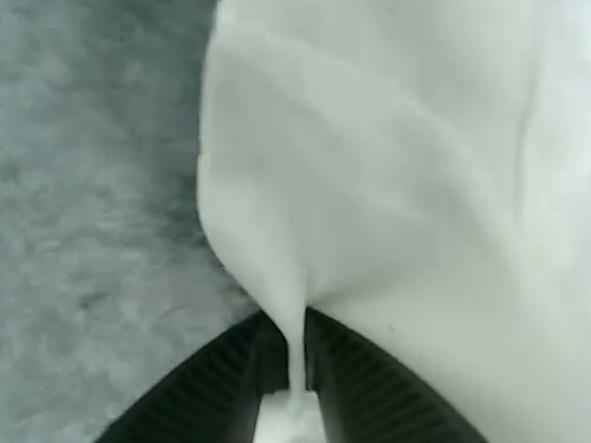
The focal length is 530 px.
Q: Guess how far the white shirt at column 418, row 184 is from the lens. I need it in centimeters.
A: 11.5 cm.
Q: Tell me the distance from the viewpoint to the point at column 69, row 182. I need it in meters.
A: 0.125 m.
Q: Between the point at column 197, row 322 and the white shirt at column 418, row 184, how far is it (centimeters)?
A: 6.4 cm.
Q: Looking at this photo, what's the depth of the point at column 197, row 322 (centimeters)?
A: 13.4 cm.
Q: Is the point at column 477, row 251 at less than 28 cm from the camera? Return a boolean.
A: True
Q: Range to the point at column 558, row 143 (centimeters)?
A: 11.1 cm.
